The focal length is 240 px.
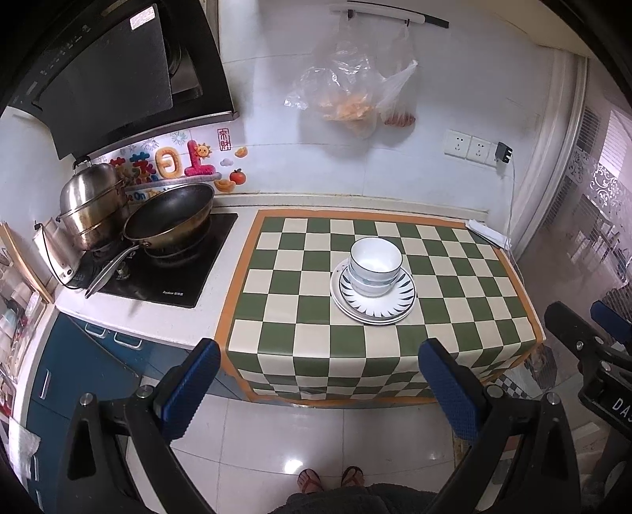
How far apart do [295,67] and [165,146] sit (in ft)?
1.72

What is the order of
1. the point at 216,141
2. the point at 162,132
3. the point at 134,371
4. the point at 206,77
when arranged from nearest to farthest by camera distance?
the point at 206,77 → the point at 162,132 → the point at 216,141 → the point at 134,371

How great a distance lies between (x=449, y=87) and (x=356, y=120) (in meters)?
0.33

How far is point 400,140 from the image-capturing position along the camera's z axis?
0.65 meters

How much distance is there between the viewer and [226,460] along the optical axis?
31.41 inches

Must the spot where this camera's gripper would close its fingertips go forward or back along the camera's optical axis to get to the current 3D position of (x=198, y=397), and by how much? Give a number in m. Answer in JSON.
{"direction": "back", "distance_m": 0.047}

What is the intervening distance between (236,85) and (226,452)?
56.90 inches

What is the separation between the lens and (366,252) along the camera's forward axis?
51.7cm

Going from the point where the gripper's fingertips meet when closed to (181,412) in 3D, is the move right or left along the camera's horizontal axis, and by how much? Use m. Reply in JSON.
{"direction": "left", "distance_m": 0.052}

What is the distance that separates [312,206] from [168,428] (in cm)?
81.7

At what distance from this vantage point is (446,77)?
1.526ft

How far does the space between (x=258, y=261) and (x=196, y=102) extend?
49.6cm

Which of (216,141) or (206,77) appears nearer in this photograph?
(206,77)

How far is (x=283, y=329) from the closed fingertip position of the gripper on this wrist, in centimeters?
39.1

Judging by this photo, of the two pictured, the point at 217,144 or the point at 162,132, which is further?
the point at 217,144

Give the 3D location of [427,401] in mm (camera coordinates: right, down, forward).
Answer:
(393, 483, 704)

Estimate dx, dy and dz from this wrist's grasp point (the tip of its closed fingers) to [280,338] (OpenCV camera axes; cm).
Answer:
(-7.9, 11.5, 35.5)

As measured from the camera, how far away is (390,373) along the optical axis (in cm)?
49.2

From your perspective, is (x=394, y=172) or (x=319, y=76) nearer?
(x=319, y=76)

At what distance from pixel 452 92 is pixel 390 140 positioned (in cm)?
26.9

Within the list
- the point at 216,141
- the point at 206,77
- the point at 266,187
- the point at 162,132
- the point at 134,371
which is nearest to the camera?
the point at 206,77

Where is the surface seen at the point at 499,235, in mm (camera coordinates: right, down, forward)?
(676, -115, 712)

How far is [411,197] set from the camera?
79.9cm

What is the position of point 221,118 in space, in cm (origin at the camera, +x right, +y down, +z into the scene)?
(-26.5, -40.5, 53.1)

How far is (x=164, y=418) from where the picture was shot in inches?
2.29

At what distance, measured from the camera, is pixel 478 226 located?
0.75 meters

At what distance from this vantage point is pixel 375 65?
0.42m
